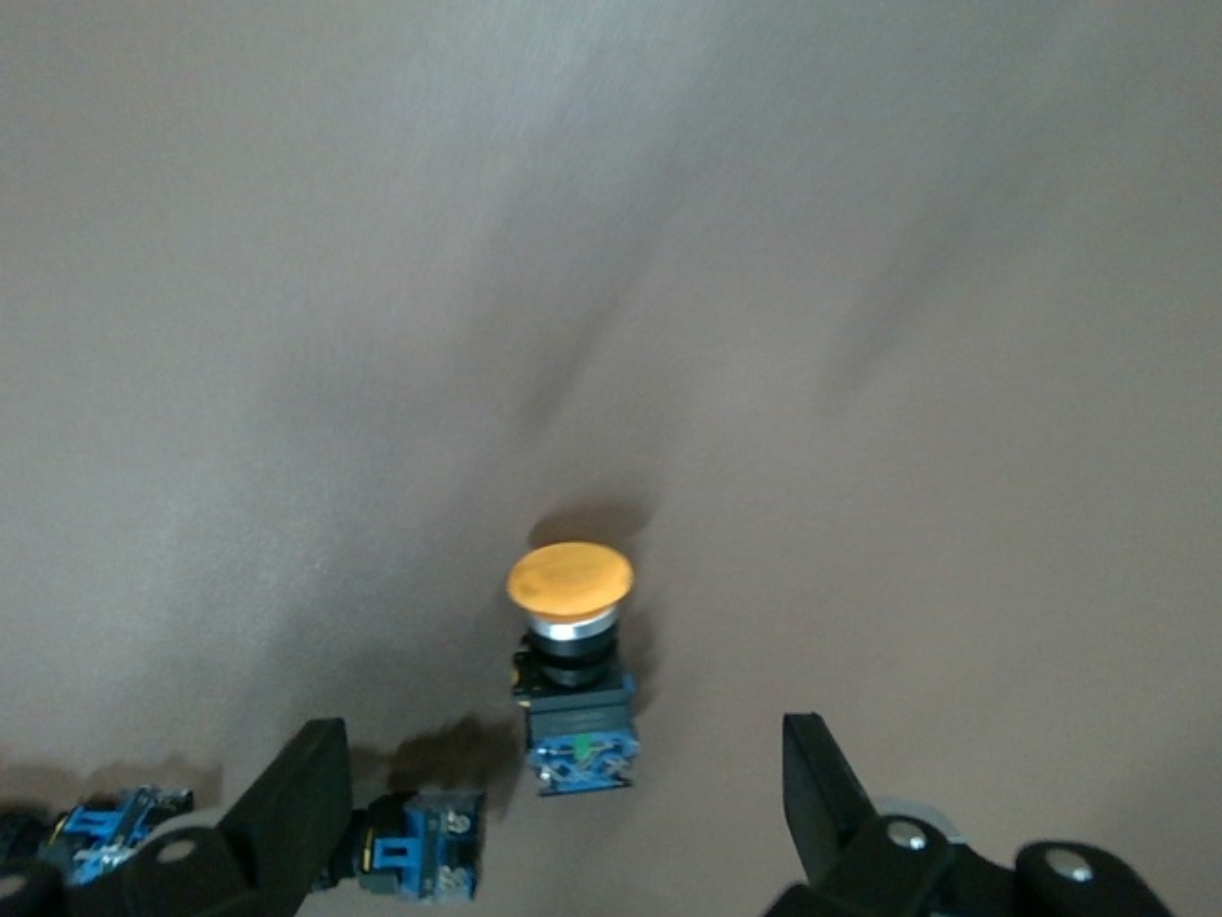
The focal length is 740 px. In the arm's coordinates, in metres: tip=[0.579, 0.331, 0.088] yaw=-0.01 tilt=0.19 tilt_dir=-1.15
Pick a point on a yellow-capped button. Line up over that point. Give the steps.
Yellow-capped button: at (569, 660)
Spot straight below the gripper: (560, 607)
Offset right in the image ≈ 0.002 m
Offset up in the image ≈ -0.023 m
Image right, in the arm's axes = (cos(yaw), sin(yaw)) = (cos(-0.01), sin(-0.01)) = (1.000, -0.010)
Image up, in the arm's axes = (-sin(yaw), cos(yaw)) = (0.010, 1.000)
Move = offset right × image right + offset up × image up = 0.002 × (1.000, -0.010) + (-0.023) × (0.010, 1.000) = (0.002, -0.023) m
Target = tip + move = (0.579, 0.331) + (0.002, -0.023) = (0.581, 0.308) m
Length of the move = √(0.002² + (-0.023)²) = 0.023 m
Lined up before moving (within 0.02 m)? 0.023 ≥ 0.02, so no
